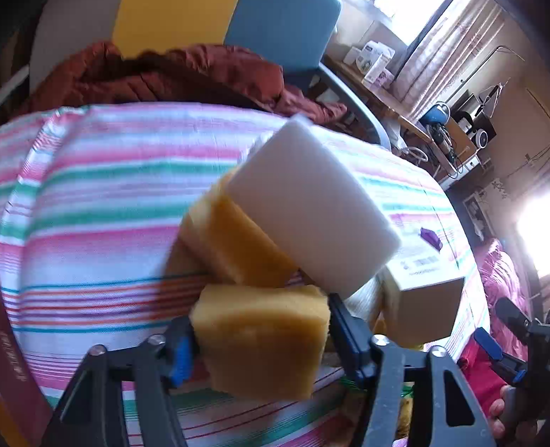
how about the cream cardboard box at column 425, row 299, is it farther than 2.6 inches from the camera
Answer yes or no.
yes
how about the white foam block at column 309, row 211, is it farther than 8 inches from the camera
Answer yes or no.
no
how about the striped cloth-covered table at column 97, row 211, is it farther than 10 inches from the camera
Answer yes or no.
no
